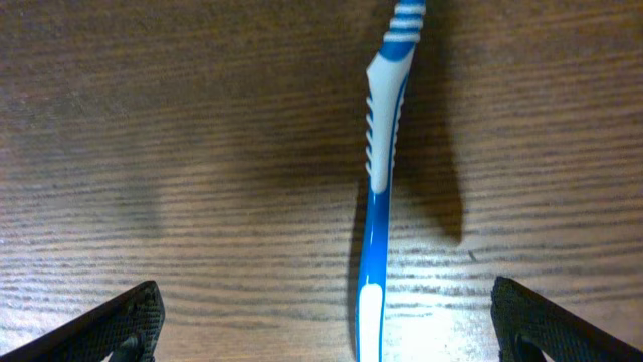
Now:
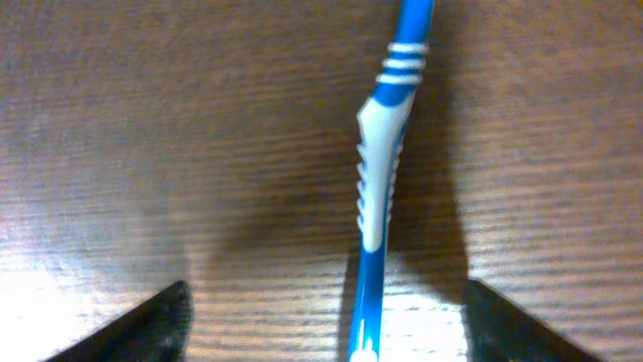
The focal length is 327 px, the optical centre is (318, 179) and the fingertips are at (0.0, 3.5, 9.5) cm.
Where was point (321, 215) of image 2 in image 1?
[332, 165]
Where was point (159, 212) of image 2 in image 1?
[187, 164]
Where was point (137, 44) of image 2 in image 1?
[169, 9]
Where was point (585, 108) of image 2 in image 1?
[565, 64]
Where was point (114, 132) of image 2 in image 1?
[147, 91]
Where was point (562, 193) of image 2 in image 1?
[546, 143]
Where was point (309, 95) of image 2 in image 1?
[323, 55]
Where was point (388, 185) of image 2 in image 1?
[392, 133]
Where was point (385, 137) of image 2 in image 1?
[389, 89]
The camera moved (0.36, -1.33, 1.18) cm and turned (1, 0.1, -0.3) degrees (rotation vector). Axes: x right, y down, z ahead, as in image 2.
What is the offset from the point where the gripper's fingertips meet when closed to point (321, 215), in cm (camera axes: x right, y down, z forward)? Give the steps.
Same point in image 1: (332, 165)
Lens distortion: small
Corrected for the turn = (332, 165) rotated by (-1, -0.1, 0.3) degrees = (331, 171)
Parallax in y = 171 - 215 = -44 px
Pixels from centre = 171 - 179 = -8 px
Depth = (focal length * move down - pixels from centre * move ahead) / parallax = (327 * (-1.33) - (-8) * 1.18) / (-44) = (-434.91 - (-9.44)) / (-44) = -425.47 / (-44) = 9.7 cm
Right of the camera = (x - centre x) * depth / focal length = (321 - 318) * 9.7 / 327 = 0.1 cm
Down from the camera = (y - centre y) * depth / focal length = (215 - 179) * 9.7 / 327 = 1.1 cm
Offset = (right, down, depth) - fingertips = (0.1, 1.1, 9.7) - (0.0, 3.5, 9.5) = (0.1, -2.4, 0.2) cm
Is that point where the fingertips would close? no
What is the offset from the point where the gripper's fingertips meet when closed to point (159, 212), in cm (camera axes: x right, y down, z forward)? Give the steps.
Same point in image 1: (187, 164)
Lens distortion: small
Corrected for the turn = (187, 164) rotated by (-1, -0.1, 0.3) degrees = (186, 169)
Parallax in y = 169 - 212 = -43 px
Pixels from centre = 169 - 179 = -10 px
Depth = (focal length * move down - pixels from centre * move ahead) / parallax = (327 * (-1.33) - (-10) * 1.18) / (-43) = (-434.91 - (-11.8)) / (-43) = -423.11 / (-43) = 9.8 cm
Right of the camera = (x - centre x) * depth / focal length = (159 - 318) * 9.8 / 327 = -4.8 cm
Down from the camera = (y - centre y) * depth / focal length = (212 - 179) * 9.8 / 327 = 1.0 cm
Offset = (right, down, depth) - fingertips = (-4.8, 1.0, 9.8) - (0.0, 3.5, 9.5) = (-4.8, -2.5, 0.3) cm
Is that point where the fingertips would close? no
